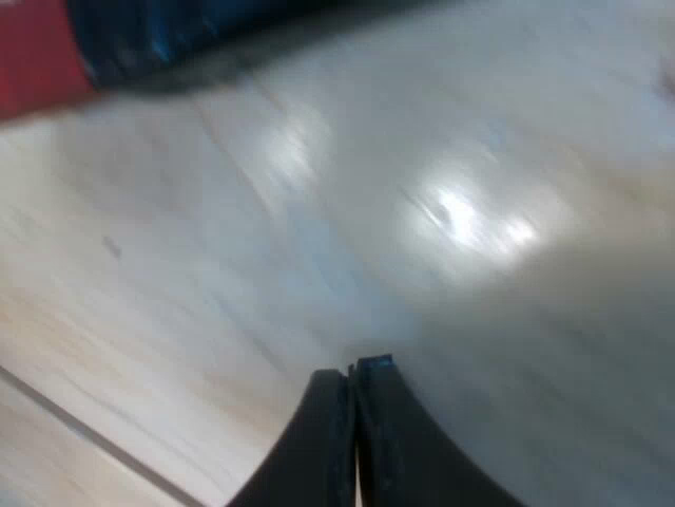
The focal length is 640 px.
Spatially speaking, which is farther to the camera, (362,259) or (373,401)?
(362,259)

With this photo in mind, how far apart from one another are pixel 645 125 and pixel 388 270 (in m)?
0.049

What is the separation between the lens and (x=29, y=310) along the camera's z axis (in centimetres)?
17.6

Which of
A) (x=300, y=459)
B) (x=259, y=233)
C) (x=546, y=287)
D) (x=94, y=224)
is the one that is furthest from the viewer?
(x=94, y=224)

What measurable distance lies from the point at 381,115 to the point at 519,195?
2.8 cm

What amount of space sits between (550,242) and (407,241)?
2.5cm

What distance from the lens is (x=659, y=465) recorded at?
104 millimetres

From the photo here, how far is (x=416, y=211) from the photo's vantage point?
0.114 meters

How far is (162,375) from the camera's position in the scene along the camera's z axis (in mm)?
156

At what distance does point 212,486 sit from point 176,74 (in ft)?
0.312

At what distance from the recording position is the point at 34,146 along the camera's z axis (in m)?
0.160

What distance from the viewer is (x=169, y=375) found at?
0.508ft

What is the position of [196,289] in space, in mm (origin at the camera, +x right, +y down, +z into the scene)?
(-34, 5, 144)

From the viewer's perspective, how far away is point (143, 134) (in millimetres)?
142

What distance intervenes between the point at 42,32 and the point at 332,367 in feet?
0.262

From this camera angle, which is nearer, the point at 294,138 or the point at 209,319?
the point at 294,138

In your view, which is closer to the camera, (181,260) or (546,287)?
(546,287)

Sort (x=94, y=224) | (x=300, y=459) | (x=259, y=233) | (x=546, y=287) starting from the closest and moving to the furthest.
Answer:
1. (x=300, y=459)
2. (x=546, y=287)
3. (x=259, y=233)
4. (x=94, y=224)

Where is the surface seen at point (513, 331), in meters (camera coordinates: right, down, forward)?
(0.028, 0.011, 0.110)

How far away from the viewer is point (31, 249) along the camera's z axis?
16.9 centimetres

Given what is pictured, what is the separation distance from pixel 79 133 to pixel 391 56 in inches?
3.21

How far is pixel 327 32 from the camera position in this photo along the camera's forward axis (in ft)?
0.375

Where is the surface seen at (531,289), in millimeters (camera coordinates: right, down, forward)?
(31, 4, 107)
